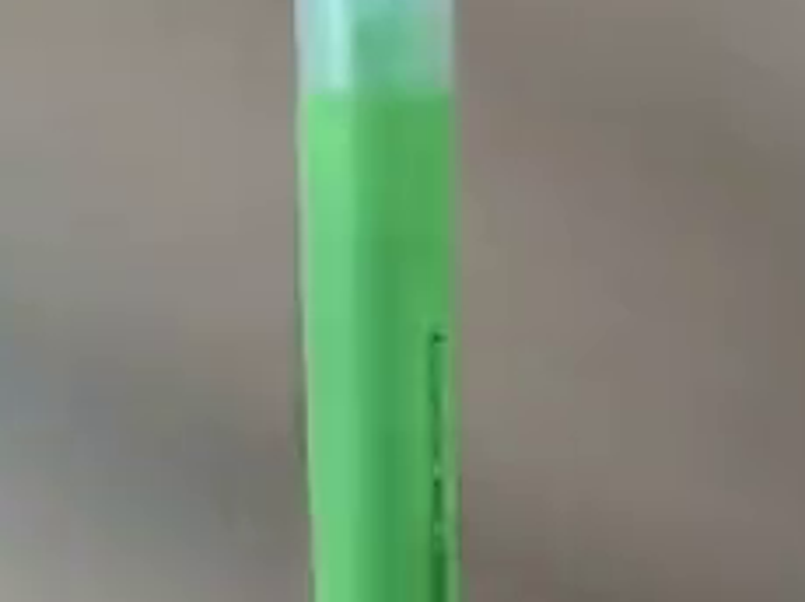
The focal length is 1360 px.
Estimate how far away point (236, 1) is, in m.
0.539
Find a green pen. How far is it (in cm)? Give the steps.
Position in the image: (383, 348)
Opposite edges: (301, 329), (448, 328)
Size in the image = sqrt((448 - 301)^2 + (329 - 328)^2) = 147 px
Actual size: about 1.4 cm
Distance = focal length * actual size / size in the image = 1360 * 1.4 / 147 = 13.0 cm
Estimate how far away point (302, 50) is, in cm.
12.8
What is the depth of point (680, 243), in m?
0.508
